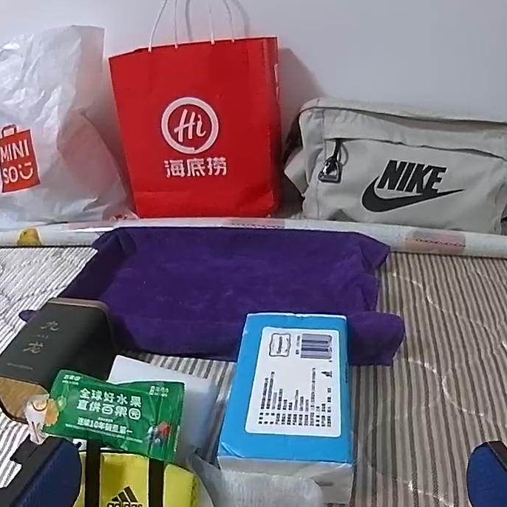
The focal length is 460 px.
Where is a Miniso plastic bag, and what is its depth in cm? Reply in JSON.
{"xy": [45, 160], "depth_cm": 58.7}
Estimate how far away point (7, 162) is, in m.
0.597
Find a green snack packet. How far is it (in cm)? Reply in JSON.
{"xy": [131, 417], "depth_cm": 31.2}
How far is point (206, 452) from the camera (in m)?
0.341
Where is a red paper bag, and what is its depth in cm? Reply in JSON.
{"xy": [197, 106], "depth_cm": 58.8}
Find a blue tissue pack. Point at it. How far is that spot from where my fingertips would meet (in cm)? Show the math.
Where the fingertips would meet: pixel (278, 437), depth ~ 12.9 cm
Blue tissue pack: pixel (287, 414), depth ~ 31.0 cm
Forward = object depth - fingertip depth = 31.0 - 12.9 = 18.1 cm
Right of the fingertips ~ 0.8 cm
Down from the fingertips ~ 3.4 cm
Straight-line distance = sqrt(forward**2 + right**2 + down**2) = sqrt(18.1**2 + 0.8**2 + 3.4**2) = 18.4 cm
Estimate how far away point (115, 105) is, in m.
0.597
